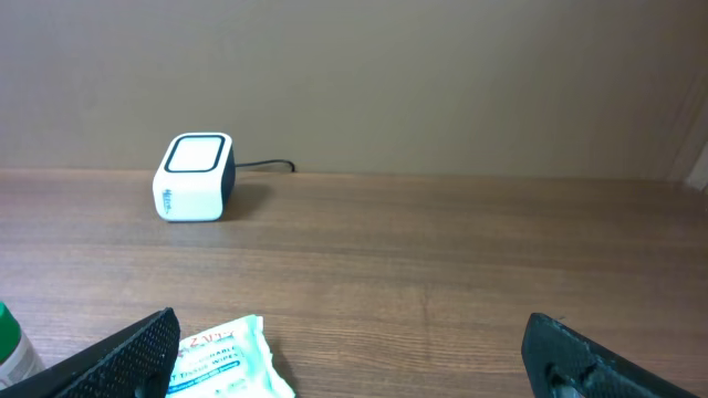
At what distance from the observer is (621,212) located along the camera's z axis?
0.515 metres

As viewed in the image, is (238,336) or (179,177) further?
(179,177)

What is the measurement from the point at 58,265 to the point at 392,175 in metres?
0.477

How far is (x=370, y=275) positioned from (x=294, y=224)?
0.141 meters

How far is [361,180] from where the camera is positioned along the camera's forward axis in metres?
0.610

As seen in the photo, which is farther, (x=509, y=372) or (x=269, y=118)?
(x=269, y=118)

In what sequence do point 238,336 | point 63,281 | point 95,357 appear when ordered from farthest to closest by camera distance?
point 63,281
point 238,336
point 95,357

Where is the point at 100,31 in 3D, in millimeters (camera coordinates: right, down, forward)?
(-383, -254, 543)

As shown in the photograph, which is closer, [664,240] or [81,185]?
[664,240]

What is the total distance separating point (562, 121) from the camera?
1.890 feet

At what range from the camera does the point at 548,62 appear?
535 mm

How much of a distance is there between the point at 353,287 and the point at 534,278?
0.196 meters

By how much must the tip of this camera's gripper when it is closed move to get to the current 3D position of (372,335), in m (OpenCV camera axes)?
(0.019, 0.087, 0.220)

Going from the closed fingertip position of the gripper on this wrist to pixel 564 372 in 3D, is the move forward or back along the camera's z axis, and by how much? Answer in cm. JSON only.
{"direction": "back", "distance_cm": 1.8}

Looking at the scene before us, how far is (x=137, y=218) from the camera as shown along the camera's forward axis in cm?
49.4

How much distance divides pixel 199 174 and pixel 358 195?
231mm

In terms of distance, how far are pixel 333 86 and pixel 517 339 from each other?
43.1 cm

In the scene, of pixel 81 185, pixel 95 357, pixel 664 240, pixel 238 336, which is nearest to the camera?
pixel 95 357

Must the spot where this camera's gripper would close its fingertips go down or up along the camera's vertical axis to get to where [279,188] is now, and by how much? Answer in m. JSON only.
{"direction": "up", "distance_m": 0.050}

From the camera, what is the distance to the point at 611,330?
0.320m

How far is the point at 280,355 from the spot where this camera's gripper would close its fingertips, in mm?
230

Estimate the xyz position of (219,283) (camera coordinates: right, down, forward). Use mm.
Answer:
(-137, 90, 375)

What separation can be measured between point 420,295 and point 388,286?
3.4cm

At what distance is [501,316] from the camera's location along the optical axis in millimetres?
334

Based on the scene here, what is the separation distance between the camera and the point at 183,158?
19.53 inches

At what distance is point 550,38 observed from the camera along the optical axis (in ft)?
1.706

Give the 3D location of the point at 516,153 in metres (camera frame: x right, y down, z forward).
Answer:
(0.280, -0.075, 0.606)
